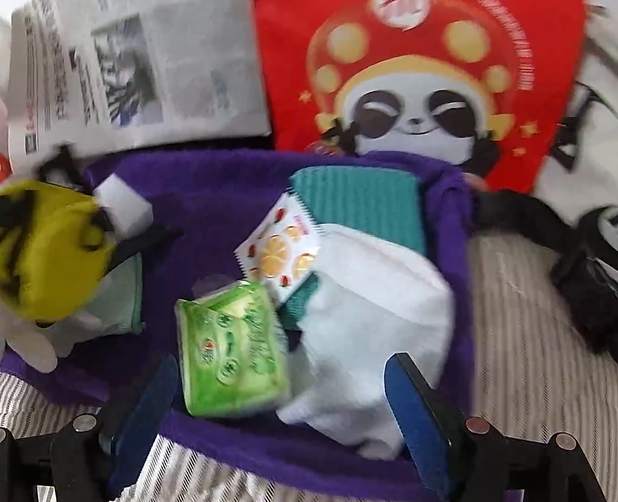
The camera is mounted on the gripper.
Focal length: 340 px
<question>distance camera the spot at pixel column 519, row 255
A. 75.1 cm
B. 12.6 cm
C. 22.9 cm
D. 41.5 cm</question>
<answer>C</answer>
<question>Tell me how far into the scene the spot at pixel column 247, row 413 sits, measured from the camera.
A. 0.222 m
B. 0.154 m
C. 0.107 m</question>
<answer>B</answer>
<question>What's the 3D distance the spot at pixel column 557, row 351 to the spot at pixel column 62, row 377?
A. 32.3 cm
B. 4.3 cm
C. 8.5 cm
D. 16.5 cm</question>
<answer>A</answer>
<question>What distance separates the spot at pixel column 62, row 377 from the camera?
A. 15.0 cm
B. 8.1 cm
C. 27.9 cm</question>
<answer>A</answer>
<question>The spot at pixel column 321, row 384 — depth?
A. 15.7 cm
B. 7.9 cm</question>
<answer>A</answer>
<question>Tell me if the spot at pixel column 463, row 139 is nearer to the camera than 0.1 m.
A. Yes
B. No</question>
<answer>B</answer>
